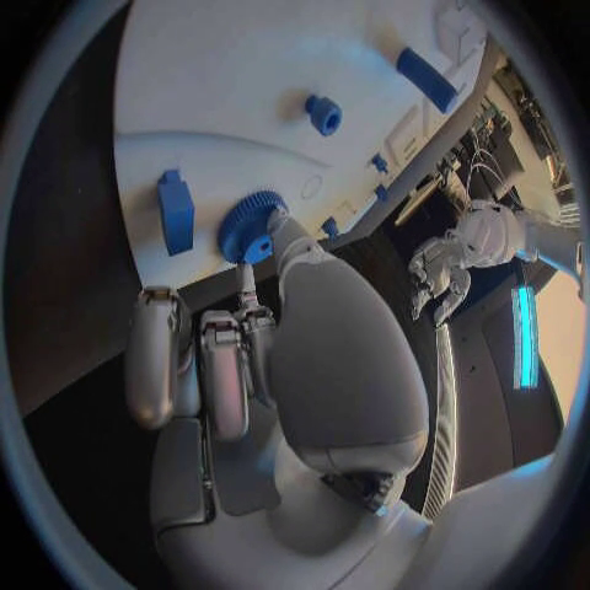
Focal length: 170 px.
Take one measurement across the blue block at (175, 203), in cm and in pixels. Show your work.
Physical size ≈ 3.1 cm
Opposite edges: (170, 169), (183, 251)
Size in pixels = sqrt((183 - 170)^2 + (251 - 169)^2) = 83 px
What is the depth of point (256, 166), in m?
0.09
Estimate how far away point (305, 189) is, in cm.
13.7
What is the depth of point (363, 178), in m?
0.18
